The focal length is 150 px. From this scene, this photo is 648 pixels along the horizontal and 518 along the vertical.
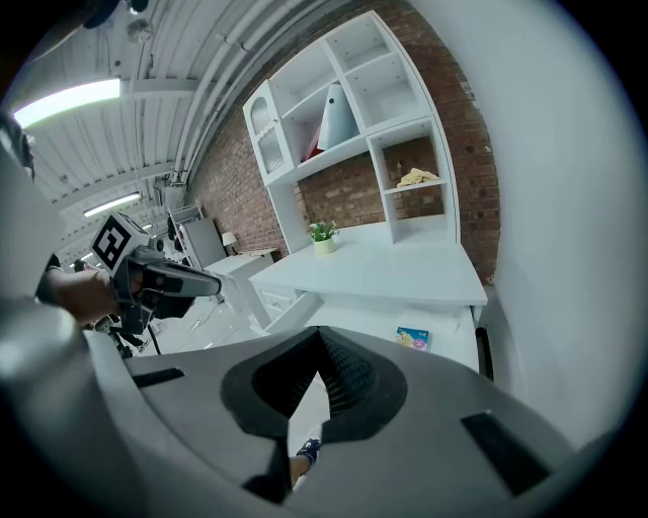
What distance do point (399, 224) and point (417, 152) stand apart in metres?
0.43

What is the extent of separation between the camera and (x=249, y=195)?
1.64 metres

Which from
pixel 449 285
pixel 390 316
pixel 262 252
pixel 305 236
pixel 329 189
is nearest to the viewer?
pixel 449 285

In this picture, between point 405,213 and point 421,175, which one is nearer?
point 421,175

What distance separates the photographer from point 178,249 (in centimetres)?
260.9

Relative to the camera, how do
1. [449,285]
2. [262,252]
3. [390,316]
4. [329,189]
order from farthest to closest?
[262,252] → [329,189] → [390,316] → [449,285]

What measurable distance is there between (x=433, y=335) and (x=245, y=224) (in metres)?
2.15

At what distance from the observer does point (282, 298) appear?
0.71 meters

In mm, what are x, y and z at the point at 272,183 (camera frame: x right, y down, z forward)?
(-324, -468, 953)

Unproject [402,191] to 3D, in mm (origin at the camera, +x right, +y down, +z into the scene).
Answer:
(489, -368, 817)

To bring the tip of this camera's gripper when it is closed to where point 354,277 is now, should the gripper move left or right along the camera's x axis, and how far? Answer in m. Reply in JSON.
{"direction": "right", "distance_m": 0.126}

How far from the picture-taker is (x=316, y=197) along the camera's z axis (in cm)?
116.7

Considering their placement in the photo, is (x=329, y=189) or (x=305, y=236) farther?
(x=305, y=236)

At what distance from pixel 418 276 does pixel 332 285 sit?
0.28 m

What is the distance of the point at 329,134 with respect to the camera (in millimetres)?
616

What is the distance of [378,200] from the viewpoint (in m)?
0.92

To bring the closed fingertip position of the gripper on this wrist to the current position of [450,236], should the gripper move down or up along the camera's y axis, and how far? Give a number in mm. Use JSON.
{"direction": "up", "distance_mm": 126}

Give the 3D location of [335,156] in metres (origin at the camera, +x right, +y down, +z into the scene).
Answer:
(0.080, -0.529, 0.752)

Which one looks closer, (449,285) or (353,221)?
(449,285)

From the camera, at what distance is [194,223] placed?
216.7cm

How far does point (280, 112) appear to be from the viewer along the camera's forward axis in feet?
2.28

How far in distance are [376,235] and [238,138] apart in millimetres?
1822

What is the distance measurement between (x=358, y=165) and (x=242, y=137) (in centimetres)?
139.5

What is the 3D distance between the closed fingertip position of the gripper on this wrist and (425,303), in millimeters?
352

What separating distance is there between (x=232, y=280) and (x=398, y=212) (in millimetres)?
1617

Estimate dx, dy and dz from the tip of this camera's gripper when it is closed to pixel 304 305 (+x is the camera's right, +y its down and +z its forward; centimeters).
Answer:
(-6.2, 16.1, 49.8)

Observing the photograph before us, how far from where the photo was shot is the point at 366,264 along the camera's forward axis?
59.6cm
